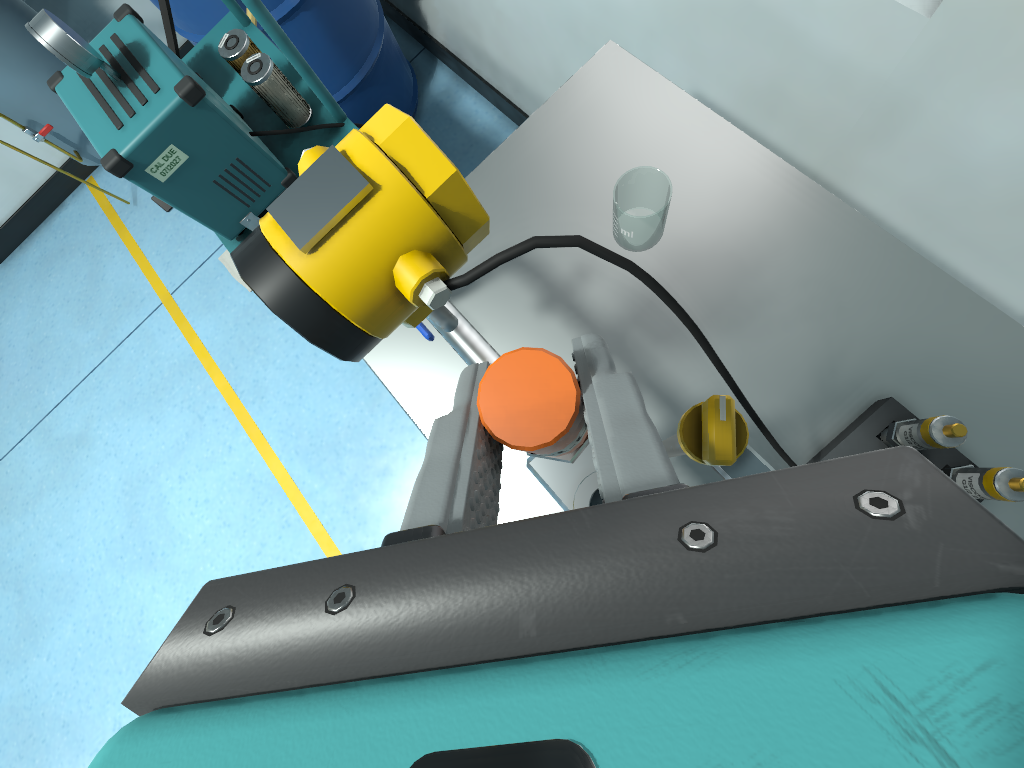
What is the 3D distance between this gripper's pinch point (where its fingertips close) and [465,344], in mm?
237

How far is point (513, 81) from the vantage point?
145.8cm

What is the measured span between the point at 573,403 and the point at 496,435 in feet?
0.071

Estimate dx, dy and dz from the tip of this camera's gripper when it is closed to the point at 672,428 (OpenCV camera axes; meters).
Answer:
(0.185, 0.057, 0.382)

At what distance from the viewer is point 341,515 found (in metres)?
1.529

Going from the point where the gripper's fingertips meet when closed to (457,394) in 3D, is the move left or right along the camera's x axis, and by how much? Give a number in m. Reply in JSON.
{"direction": "left", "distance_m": 0.025}

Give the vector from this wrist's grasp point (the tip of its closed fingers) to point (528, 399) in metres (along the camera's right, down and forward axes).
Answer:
(-0.004, 0.007, -0.037)

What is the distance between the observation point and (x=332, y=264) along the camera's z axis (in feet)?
0.700

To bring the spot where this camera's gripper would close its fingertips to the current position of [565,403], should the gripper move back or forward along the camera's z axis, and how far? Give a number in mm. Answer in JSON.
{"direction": "back", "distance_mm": 39}

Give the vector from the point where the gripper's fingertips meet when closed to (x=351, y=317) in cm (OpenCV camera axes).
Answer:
(-9.1, -3.1, 7.5)

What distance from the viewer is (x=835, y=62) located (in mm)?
635

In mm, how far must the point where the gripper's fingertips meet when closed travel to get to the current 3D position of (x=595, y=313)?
450

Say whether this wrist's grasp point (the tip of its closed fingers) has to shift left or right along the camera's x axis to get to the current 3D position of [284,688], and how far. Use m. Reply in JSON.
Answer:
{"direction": "left", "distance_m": 0.038}

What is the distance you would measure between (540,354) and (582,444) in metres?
0.066

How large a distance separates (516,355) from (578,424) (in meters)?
0.027

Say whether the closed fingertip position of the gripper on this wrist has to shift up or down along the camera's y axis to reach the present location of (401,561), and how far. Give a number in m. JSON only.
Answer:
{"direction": "down", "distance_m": 0.030}

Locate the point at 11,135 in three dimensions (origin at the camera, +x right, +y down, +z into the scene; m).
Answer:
(-2.112, -1.049, 1.867)

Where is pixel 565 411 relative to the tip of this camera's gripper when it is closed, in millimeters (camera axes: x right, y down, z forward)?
(5, 10, -39)

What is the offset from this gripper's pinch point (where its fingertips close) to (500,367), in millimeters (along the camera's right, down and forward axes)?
(-12, -1, -33)

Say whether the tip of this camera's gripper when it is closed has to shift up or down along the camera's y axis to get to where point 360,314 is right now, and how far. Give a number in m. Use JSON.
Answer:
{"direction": "up", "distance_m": 0.033}
